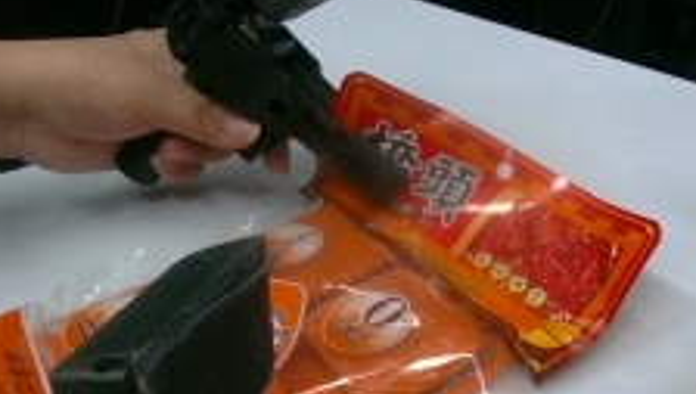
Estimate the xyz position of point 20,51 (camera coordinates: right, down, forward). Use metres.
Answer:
(-0.148, -0.066, 0.345)

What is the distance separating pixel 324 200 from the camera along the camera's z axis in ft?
1.196

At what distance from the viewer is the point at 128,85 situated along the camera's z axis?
342mm

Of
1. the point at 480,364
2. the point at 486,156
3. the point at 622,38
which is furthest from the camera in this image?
the point at 622,38

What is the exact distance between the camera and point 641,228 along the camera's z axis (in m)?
0.274

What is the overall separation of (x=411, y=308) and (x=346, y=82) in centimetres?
13.0

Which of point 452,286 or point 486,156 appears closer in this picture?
point 452,286

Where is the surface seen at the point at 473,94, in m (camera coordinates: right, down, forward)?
(0.093, -0.074, 0.490)

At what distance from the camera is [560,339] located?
261mm

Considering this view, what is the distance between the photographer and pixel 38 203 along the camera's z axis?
0.421 metres

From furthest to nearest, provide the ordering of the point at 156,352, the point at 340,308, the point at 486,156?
the point at 486,156 > the point at 340,308 > the point at 156,352

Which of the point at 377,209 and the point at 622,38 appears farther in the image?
the point at 622,38

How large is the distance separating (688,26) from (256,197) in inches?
63.92

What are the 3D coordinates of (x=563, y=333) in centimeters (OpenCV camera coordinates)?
(8.9, 5.6, 26.5)

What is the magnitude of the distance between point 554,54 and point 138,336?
52.1 cm

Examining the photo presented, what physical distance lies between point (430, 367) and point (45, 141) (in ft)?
0.744

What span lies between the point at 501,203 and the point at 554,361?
0.086m

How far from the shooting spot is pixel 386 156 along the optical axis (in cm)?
34.9

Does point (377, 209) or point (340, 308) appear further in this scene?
point (377, 209)

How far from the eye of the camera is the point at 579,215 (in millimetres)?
294

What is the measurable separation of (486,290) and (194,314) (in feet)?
0.752

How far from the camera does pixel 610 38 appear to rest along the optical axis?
62.67 inches

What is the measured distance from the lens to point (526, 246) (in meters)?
0.302
